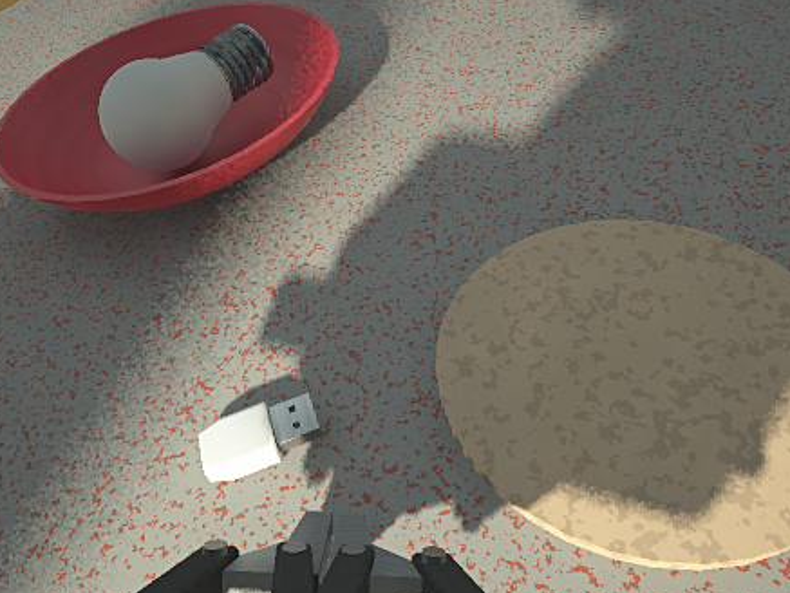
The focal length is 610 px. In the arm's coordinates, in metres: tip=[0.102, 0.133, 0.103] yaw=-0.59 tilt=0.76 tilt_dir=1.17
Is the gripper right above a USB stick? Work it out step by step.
USB stick: pixel (257, 436)
Going straight down, the gripper lands at: (338, 538)
Error right in the picture ≈ -0.021 m
Error up in the picture ≈ 0.023 m
Picture right, in the arm's axes = (cos(yaw), sin(yaw)) = (cos(-0.59), sin(-0.59)) = (0.831, -0.556)
Picture up, in the arm's axes = (-sin(yaw), cos(yaw)) = (0.556, 0.831)
Move = error right · picture right + error up · picture up = -0.021 · (0.831, -0.556) + 0.023 · (0.556, 0.831) = (-0.005, 0.031) m
Target = tip + move = (0.102, 0.133) + (-0.005, 0.031) = (0.097, 0.164) m
Distance to move = √((-0.005)² + 0.031²) = 0.031 m
Lined up (within 0.02 m)? 0.031 ≥ 0.02, so no
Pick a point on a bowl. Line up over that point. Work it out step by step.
Bowl: pixel (76, 149)
Going straight down, the gripper lands at: (338, 538)
Error right in the picture ≈ -0.128 m
Error up in the picture ≈ 0.170 m
Picture right, in the arm's axes = (cos(yaw), sin(yaw)) = (cos(-0.59), sin(-0.59)) = (0.831, -0.556)
Picture up, in the arm's axes = (-sin(yaw), cos(yaw)) = (0.556, 0.831)
Move = error right · picture right + error up · picture up = -0.128 · (0.831, -0.556) + 0.170 · (0.556, 0.831) = (-0.012, 0.212) m
Target = tip + move = (0.102, 0.133) + (-0.012, 0.212) = (0.090, 0.345) m
Distance to move = √((-0.012)² + 0.212²) = 0.212 m
Lined up to begin with (within 0.02 m)? 0.212 ≥ 0.02, so no
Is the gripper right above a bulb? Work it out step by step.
Bulb: pixel (179, 98)
Going straight down, the gripper lands at: (338, 538)
Error right in the picture ≈ -0.060 m
Error up in the picture ≈ 0.146 m
Picture right, in the arm's axes = (cos(yaw), sin(yaw)) = (cos(-0.59), sin(-0.59)) = (0.831, -0.556)
Picture up, in the arm's axes = (-sin(yaw), cos(yaw)) = (0.556, 0.831)
Move = error right · picture right + error up · picture up = -0.060 · (0.831, -0.556) + 0.146 · (0.556, 0.831) = (0.031, 0.155) m
Target = tip + move = (0.102, 0.133) + (0.031, 0.155) = (0.133, 0.288) m
Distance to move = √(0.031² + 0.155²) = 0.158 m
Lined up (within 0.02 m)? 0.158 ≥ 0.02, so no
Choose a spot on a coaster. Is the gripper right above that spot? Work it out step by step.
Coaster: pixel (642, 393)
Going straight down, the gripper lands at: (338, 538)
Error right in the picture ≈ 0.075 m
Error up in the picture ≈ 0.031 m
Picture right, in the arm's axes = (cos(yaw), sin(yaw)) = (cos(-0.59), sin(-0.59)) = (0.831, -0.556)
Picture up, in the arm's axes = (-sin(yaw), cos(yaw)) = (0.556, 0.831)
Move = error right · picture right + error up · picture up = 0.075 · (0.831, -0.556) + 0.031 · (0.556, 0.831) = (0.080, -0.016) m
Target = tip + move = (0.102, 0.133) + (0.080, -0.016) = (0.182, 0.117) m
Distance to move = √(0.080² + (-0.016)²) = 0.082 m
Lined up (within 0.02 m)? 0.082 ≥ 0.02, so no
